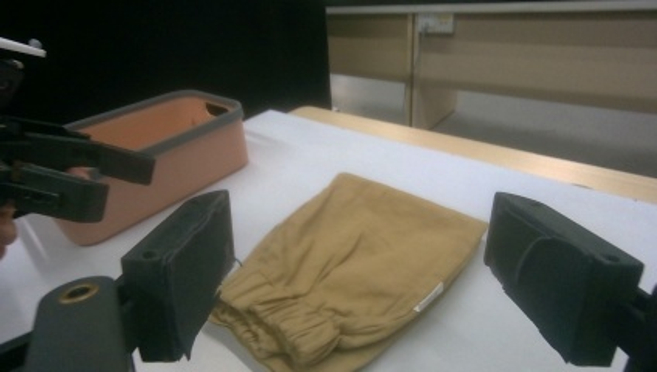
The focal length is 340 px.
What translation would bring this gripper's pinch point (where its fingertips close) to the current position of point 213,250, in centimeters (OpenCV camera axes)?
(-3.7, 0.9, -3.0)

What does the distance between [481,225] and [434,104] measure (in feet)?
6.235

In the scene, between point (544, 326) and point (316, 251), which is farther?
point (316, 251)

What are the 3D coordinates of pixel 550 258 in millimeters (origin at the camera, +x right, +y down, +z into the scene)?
(48, 16, 73)

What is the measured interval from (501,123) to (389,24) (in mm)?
965

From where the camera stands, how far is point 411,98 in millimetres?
1861

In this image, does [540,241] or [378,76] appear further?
[378,76]

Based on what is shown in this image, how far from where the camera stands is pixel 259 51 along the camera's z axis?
1300 millimetres

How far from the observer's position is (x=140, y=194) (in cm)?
39.7

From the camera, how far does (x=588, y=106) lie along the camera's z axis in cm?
138.7

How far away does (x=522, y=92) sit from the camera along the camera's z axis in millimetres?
1519

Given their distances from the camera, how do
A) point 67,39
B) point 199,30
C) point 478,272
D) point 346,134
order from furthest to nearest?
point 199,30
point 67,39
point 346,134
point 478,272

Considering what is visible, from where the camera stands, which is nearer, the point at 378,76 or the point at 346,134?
the point at 346,134

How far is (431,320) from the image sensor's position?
263mm

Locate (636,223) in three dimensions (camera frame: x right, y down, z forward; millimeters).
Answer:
(303, 37, 329)

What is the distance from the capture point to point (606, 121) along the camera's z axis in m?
1.986

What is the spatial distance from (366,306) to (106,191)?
0.192m

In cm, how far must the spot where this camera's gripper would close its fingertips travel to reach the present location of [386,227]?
23.6

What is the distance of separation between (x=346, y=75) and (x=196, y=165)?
5.844 feet

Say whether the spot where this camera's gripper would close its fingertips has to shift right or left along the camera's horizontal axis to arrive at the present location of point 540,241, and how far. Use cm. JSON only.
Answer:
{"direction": "right", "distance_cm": 3.9}

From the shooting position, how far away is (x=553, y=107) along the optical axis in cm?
220.8

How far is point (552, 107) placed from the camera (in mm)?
2212

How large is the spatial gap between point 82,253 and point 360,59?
6.003ft

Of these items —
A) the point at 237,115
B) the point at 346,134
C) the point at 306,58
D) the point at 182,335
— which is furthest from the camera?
the point at 306,58

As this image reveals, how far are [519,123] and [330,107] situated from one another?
1255 millimetres

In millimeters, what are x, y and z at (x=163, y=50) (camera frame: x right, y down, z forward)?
(-523, -432, 1066)

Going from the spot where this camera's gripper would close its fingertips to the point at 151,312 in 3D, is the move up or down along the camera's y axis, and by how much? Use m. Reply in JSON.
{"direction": "down", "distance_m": 0.018}
